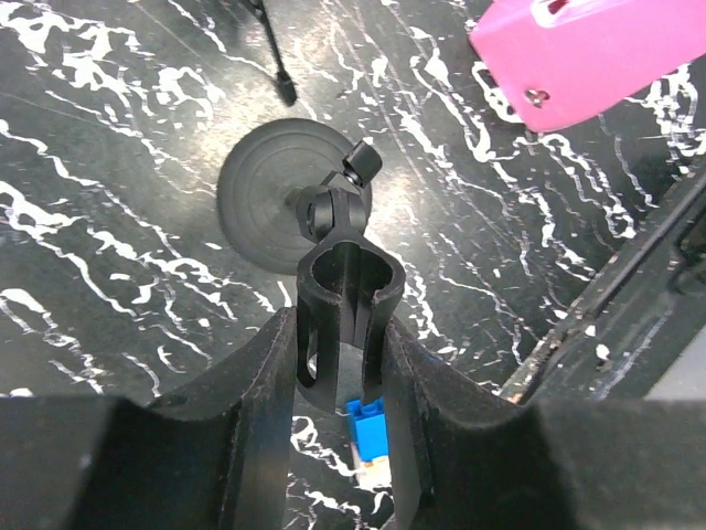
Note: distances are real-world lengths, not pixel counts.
Q: Can you estimate how far point [221, 60] is from point [335, 35]? A rough figure will do. Don't use digits.
A: Three inches
Q: what depth is point [306, 271] at
A rough figure will do. Don't use digits.
A: Five inches
Q: From the camera, how far is point [221, 60]? A rough figure will do. Don't use digits.
A: Twelve inches
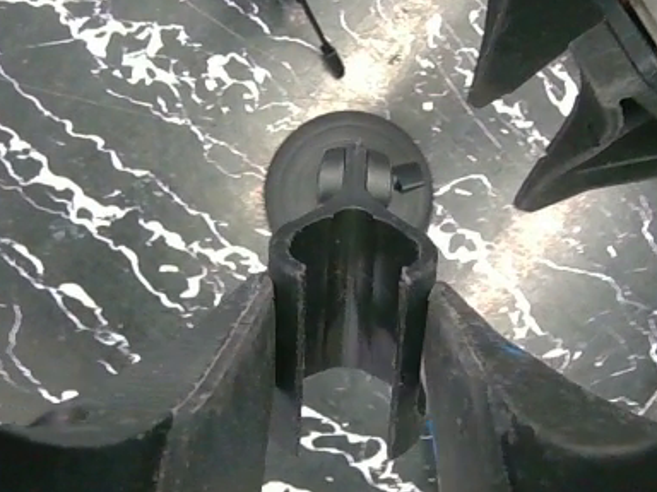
Q: Can you estimate how far point [358, 36] is from point [384, 407]? A rough figure will do. Don't use digits.
A: Ten inches
Q: what depth is point [515, 132] at
A rough figure will do. Don't use digits.
A: Eighteen inches
Q: From the camera, how far is point [384, 407]? A rough figure will do. Don't use digits.
A: Nineteen inches
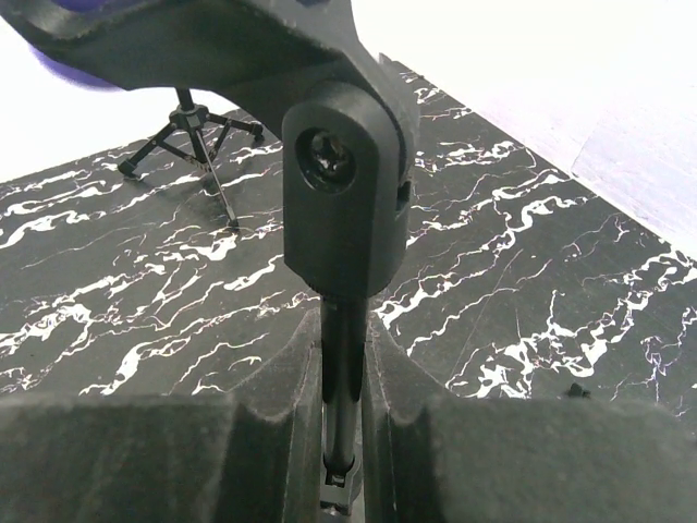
Q: Can you estimate how far point [362, 169] is from point [462, 67]? A rough figure will do. Don't use digits.
A: Twenty-five inches
Q: what depth is point [362, 169] at
A rough figure will do. Don't use digits.
A: Three inches
Q: From the camera, how far is point [608, 201]? A rough figure will do. Don't use digits.
A: Twenty inches
